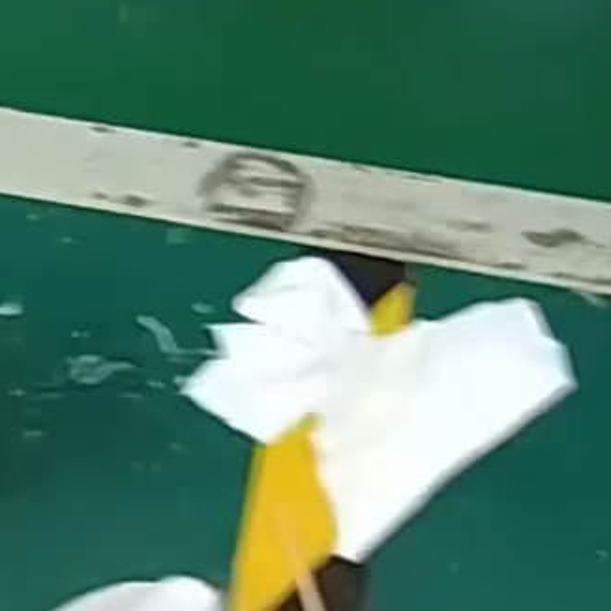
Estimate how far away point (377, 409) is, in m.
0.357
